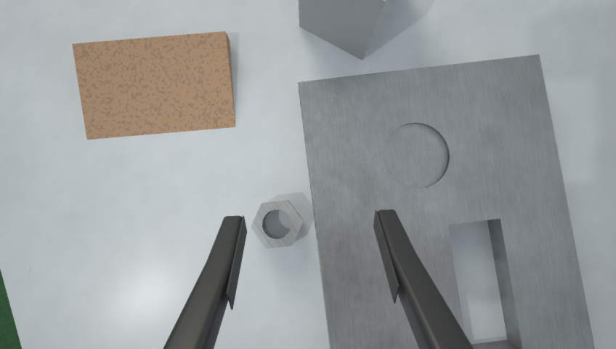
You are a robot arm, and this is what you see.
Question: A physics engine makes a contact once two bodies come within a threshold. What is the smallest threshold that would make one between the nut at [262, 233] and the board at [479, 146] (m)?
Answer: 0.008m

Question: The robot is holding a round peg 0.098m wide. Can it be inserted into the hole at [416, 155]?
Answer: no

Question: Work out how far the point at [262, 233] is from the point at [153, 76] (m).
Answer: 0.145m

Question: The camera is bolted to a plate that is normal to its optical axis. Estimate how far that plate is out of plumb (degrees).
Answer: 85°

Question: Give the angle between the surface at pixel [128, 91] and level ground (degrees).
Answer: 11°

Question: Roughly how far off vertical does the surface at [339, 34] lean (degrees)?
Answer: 0°

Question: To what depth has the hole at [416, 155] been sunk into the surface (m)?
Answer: 0.004m

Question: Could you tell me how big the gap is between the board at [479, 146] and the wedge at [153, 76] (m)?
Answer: 0.051m

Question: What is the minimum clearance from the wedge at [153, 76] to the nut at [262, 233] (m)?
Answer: 0.063m

